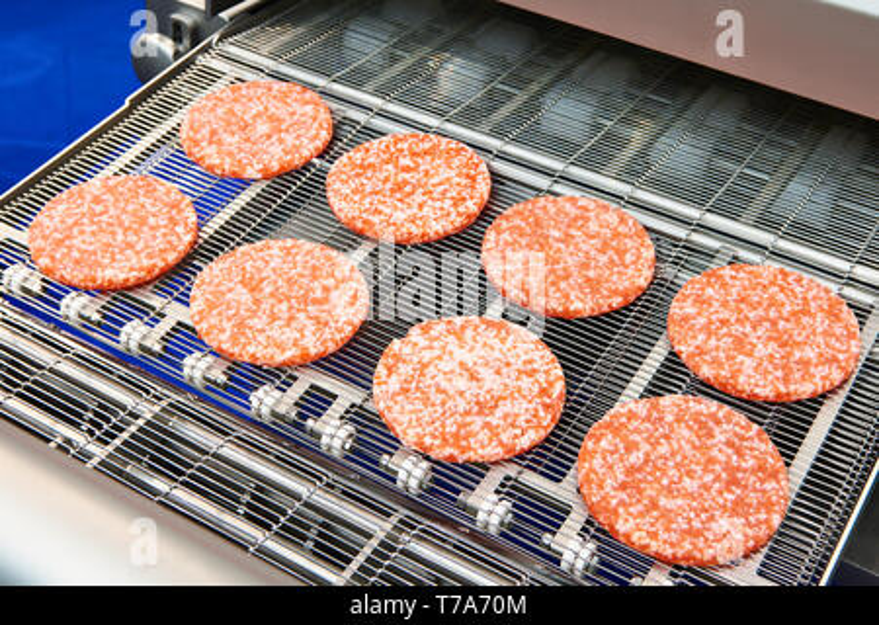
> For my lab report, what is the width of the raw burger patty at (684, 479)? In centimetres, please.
10.8 centimeters
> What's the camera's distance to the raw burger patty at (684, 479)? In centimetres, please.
67.9 centimeters
